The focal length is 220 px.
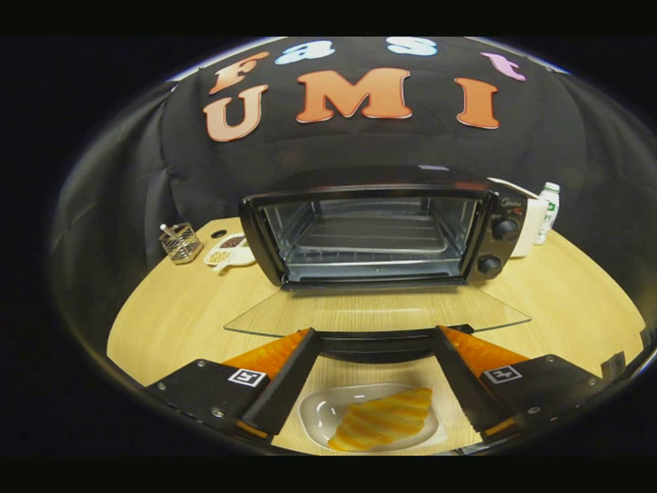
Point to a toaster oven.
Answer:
(384,233)

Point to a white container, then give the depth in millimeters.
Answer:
[534, 226], 301 millimeters

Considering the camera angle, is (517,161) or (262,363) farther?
(517,161)

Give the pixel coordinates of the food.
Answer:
(379, 428)

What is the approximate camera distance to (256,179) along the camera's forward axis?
2.685 feet

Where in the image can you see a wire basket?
(180, 242)

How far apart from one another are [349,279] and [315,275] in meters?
0.058

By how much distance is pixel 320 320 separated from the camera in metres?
0.309

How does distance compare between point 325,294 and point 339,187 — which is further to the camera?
point 325,294

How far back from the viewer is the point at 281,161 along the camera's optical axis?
75.7cm

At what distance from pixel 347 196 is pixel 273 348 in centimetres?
19.3

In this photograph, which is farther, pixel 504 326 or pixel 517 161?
pixel 517 161

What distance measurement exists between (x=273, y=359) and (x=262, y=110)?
2.778 ft

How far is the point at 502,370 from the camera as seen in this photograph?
6.0 centimetres

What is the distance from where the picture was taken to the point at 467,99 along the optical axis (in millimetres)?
476

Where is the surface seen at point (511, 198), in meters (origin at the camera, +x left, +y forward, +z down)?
(-0.214, 0.197, -0.071)

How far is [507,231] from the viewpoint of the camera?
0.208 metres

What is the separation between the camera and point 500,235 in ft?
0.700

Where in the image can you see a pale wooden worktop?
[574,294]

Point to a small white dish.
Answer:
(315, 417)

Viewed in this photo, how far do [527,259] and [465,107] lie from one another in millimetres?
596

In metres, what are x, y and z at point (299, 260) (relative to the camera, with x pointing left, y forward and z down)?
(0.048, 0.364, 0.026)

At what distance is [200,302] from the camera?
0.380 meters
